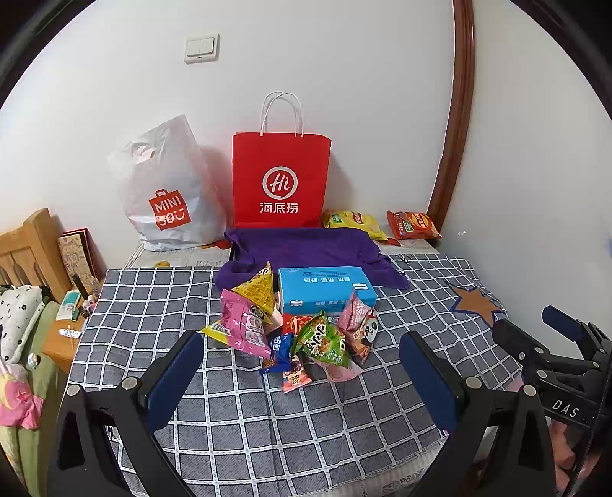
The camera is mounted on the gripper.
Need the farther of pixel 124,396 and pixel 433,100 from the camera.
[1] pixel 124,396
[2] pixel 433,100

[2]

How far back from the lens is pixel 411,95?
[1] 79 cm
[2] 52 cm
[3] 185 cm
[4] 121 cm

[2]

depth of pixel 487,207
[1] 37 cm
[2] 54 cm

[2]

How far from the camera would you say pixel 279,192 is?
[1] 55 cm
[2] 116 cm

[1]

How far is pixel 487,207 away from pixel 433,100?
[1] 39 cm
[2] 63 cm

[1]

